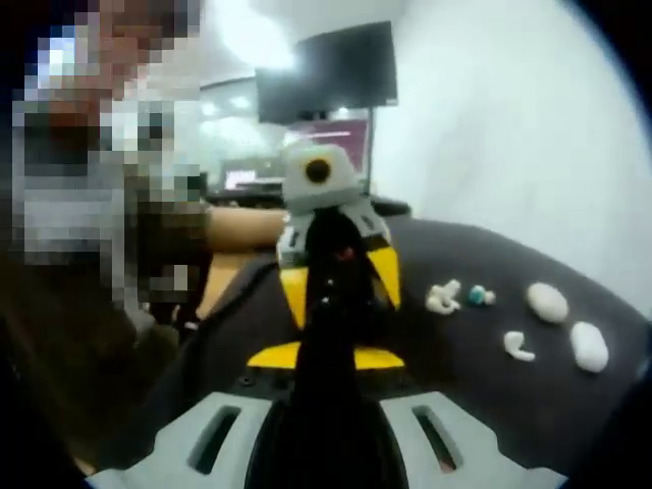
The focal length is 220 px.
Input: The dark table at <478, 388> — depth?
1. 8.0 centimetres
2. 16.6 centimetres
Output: 1
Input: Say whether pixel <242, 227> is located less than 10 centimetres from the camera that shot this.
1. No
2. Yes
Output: 1
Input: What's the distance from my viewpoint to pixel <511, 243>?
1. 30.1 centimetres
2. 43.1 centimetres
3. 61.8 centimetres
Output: 2
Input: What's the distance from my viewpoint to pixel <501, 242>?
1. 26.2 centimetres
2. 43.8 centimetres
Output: 2
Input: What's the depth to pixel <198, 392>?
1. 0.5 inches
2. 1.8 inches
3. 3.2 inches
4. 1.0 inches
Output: 3
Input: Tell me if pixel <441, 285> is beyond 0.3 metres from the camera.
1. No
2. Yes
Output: 1
